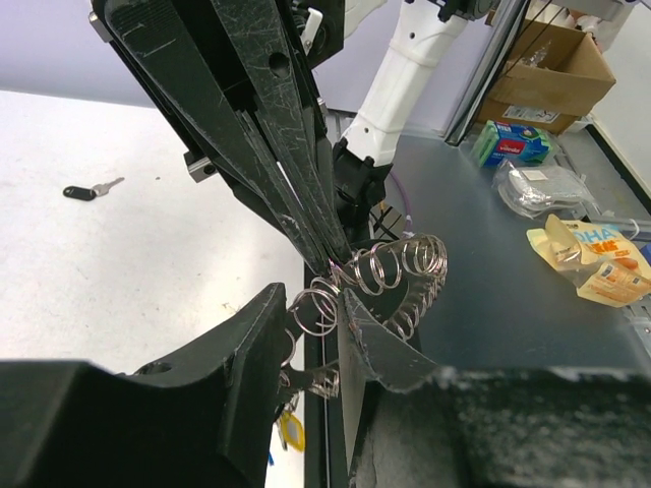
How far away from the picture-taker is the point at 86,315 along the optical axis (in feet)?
1.613

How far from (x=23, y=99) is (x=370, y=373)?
0.887 metres

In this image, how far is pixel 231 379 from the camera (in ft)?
0.234

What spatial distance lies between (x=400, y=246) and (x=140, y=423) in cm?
13.7

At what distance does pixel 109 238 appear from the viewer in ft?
1.853

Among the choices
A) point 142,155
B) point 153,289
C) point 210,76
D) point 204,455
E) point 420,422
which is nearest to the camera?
point 420,422

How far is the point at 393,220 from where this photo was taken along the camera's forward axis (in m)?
0.685

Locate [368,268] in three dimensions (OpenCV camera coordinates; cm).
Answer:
(1.9, 0.8, 16.7)

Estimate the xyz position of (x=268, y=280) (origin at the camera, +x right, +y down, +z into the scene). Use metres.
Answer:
(-0.079, 0.045, 0.570)

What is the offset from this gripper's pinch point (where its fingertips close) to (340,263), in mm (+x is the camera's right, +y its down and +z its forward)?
(12, -11, 15)

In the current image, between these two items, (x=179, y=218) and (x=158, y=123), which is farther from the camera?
(x=158, y=123)

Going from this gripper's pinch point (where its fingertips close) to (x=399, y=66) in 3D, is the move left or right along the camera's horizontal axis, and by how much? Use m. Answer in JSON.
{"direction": "right", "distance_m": 0.096}

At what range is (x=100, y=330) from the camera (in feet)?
1.584

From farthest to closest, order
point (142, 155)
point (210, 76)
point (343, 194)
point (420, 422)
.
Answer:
point (142, 155)
point (343, 194)
point (210, 76)
point (420, 422)

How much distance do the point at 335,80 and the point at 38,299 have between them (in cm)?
62.6

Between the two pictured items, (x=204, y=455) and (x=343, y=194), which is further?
(x=343, y=194)

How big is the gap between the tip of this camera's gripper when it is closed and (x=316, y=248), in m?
0.021

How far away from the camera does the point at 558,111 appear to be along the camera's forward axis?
0.894m

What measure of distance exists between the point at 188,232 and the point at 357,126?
0.290 meters

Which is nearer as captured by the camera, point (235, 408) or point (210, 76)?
point (235, 408)

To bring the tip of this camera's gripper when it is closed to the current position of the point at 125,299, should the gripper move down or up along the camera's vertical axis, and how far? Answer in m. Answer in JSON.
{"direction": "down", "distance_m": 0.048}

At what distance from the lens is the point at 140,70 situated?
152 mm

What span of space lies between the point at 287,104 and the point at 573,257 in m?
0.651

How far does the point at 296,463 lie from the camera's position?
434 mm

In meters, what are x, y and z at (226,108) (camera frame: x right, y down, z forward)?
(-0.036, -0.052, 0.148)

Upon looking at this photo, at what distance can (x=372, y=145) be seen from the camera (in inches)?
20.97

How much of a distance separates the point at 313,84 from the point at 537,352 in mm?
547
